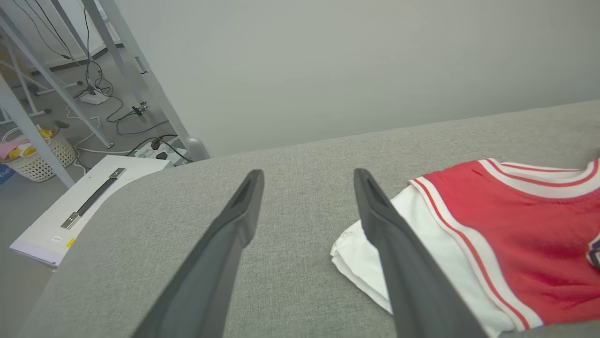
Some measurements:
What is the depth value of the white case seen at x=84, y=202? In m, please. Reply in plain English.
The white case seen at x=84, y=202 sits 0.563 meters from the camera.
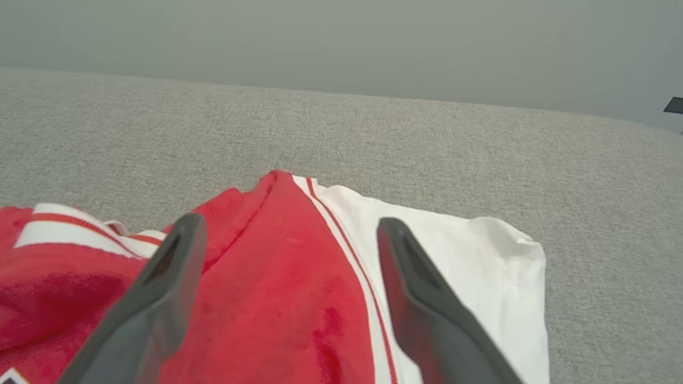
What is the depth value of the shirt seen at x=277, y=365? In m, please. Reply in plain English.
The shirt seen at x=277, y=365 sits 0.134 meters from the camera.
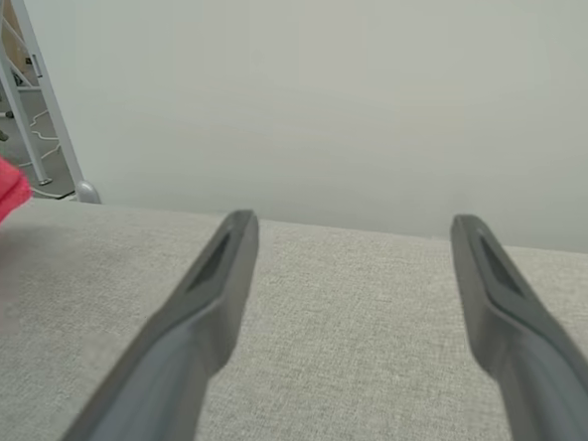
What is the depth value of the surface at x=268, y=214? In m, please. Reply in plain English.
The surface at x=268, y=214 sits 0.686 meters from the camera.
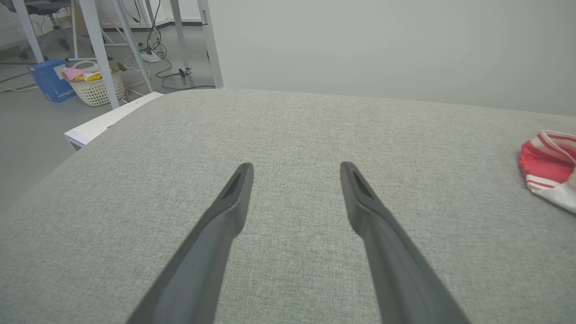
What is the depth value of the surface at x=136, y=245? In m, please. Reply in plain English.
The surface at x=136, y=245 sits 0.174 meters from the camera.
